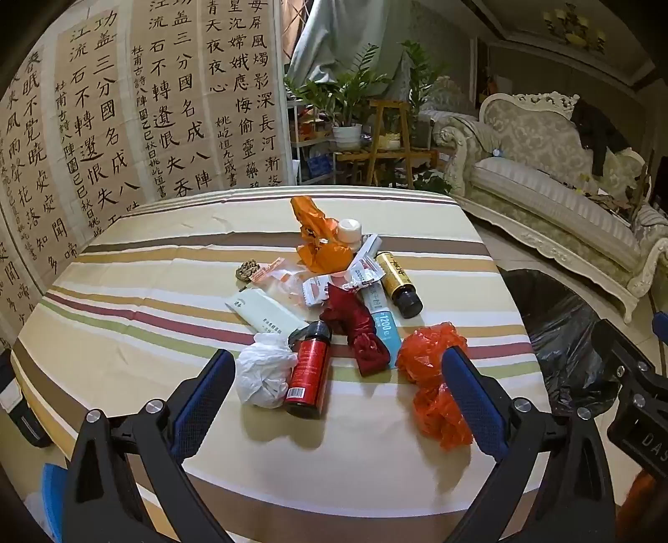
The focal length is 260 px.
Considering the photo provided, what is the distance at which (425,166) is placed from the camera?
247.1 centimetres

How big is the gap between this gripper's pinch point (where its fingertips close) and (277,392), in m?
0.052

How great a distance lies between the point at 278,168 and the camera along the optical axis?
104.9 centimetres

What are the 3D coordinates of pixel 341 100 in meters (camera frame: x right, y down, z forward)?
(0.021, -0.888, 1.042)

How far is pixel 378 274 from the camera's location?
0.215 metres

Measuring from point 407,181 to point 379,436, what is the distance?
1.383 m

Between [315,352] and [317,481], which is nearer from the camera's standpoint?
[317,481]

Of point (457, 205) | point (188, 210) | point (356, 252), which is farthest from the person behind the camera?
point (188, 210)

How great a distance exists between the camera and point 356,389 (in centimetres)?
16.6

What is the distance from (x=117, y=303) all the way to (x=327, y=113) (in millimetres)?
1290

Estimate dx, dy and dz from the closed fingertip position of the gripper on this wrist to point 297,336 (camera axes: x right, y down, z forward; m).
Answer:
(-0.031, 0.009, 0.067)

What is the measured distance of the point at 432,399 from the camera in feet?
0.433

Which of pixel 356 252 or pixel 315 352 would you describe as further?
pixel 356 252

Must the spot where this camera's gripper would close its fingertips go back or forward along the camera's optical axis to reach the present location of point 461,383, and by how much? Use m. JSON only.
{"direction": "back", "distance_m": 0.044}

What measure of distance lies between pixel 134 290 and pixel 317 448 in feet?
0.934

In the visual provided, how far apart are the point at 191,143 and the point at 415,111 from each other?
1.055 meters

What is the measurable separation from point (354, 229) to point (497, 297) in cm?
16.3

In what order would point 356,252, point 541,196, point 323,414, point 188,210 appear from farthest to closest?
point 541,196
point 188,210
point 356,252
point 323,414

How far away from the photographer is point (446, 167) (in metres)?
1.469

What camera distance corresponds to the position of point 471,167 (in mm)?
1329

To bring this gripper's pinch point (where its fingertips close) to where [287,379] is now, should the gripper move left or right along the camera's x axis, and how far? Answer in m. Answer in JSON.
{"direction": "left", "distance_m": 0.031}

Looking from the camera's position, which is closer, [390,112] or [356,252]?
[356,252]

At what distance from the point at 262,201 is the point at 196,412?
395 mm

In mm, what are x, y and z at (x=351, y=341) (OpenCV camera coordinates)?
(10, 44, 181)

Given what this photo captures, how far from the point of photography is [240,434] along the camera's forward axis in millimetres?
140

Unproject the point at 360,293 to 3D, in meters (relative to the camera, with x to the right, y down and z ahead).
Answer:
(0.021, 0.011, 0.229)

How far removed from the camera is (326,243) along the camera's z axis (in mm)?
235
